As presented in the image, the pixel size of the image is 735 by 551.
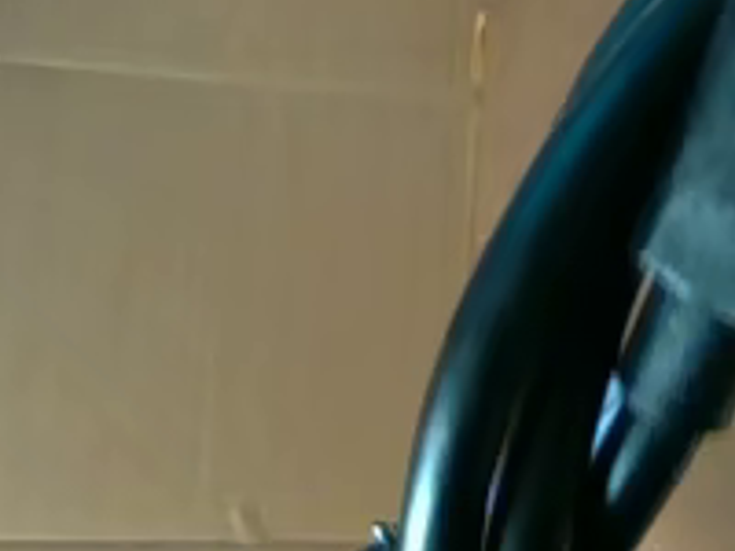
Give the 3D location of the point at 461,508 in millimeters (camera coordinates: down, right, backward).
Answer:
(16, 6, -81)

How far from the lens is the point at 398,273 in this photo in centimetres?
103.6

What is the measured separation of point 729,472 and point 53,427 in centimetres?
57.7

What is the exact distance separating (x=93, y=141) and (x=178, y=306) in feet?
0.50

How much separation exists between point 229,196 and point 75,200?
124 mm

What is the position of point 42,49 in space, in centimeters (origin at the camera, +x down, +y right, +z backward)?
(-18.5, -26.3, -97.8)

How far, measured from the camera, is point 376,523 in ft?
3.38

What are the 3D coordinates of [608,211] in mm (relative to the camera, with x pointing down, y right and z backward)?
(-4, 16, -76)

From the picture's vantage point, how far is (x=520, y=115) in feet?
3.08

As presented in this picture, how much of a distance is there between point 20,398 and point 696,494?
22.30 inches

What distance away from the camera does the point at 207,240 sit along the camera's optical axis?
1000 mm

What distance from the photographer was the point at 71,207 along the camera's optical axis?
3.211ft

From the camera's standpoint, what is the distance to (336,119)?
1025 millimetres

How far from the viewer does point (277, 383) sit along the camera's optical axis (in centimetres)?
101.1

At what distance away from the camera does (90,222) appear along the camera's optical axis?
98.1 cm

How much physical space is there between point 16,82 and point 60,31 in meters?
0.06

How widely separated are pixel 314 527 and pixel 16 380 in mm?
271

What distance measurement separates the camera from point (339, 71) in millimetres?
1027
